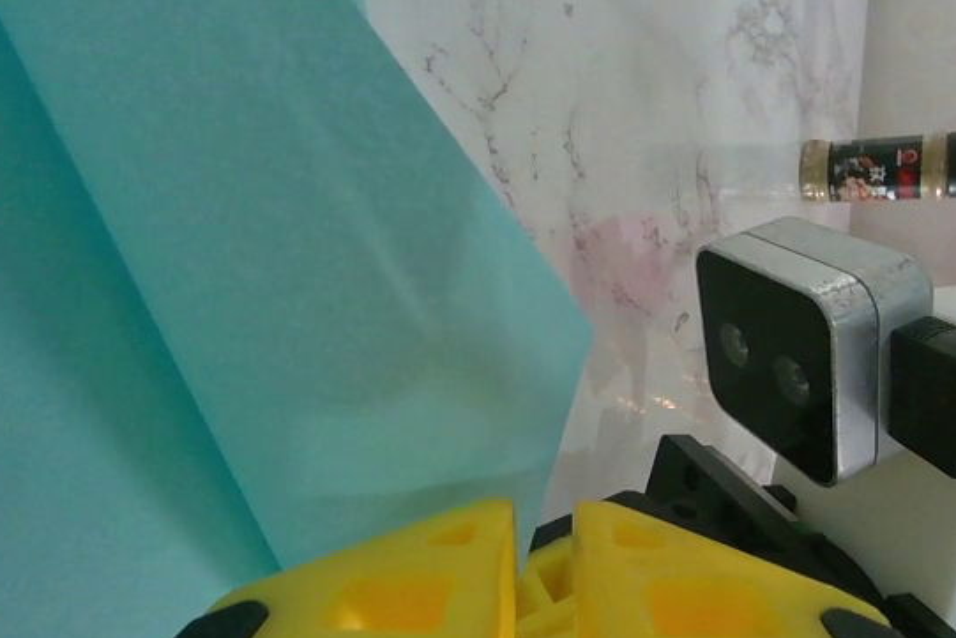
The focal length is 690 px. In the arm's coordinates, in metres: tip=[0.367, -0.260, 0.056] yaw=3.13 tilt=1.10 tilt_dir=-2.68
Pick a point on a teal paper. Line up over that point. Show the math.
Teal paper: pixel (113, 525)
Where the gripper would land: (366, 491)
Gap right in the picture ~ -0.033 m
Gap up in the picture ~ 0.003 m
Picture right, in the arm's axes = (cos(yaw), sin(yaw)) = (cos(3.13), sin(3.13)) = (-1.000, 0.012)
Picture up, in the arm's axes = (-sin(yaw), cos(yaw)) = (-0.012, -1.000)
Move = gap right * picture right + gap up * picture up = -0.033 * (-1.000, 0.012) + 0.003 * (-0.012, -1.000) = (0.033, -0.003) m
Target = tip + move = (0.367, -0.260) + (0.033, -0.003) = (0.400, -0.263) m
Length of the move = sqrt(0.033**2 + (-0.003)**2) = 0.033 m
Lined up before moving (within 0.02 m)? 0.033 >= 0.02, so no
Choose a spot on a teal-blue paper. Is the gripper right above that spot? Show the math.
Teal-blue paper: pixel (377, 345)
Where the gripper would land: (366, 491)
Gap right in the picture ~ 0.000 m
Gap up in the picture ~ 0.024 m
Picture right, in the arm's axes = (cos(yaw), sin(yaw)) = (cos(3.13), sin(3.13)) = (-1.000, 0.012)
Picture up, in the arm's axes = (-sin(yaw), cos(yaw)) = (-0.012, -1.000)
Move = gap right * picture right + gap up * picture up = 0.000 * (-1.000, 0.012) + 0.024 * (-0.012, -1.000) = (0.000, -0.024) m
Target = tip + move = (0.367, -0.260) + (0.000, -0.024) = (0.367, -0.284) m
Length of the move = sqrt(0.000**2 + (-0.024)**2) = 0.024 m
Lined up (within 0.02 m)? 0.024 >= 0.02, so no
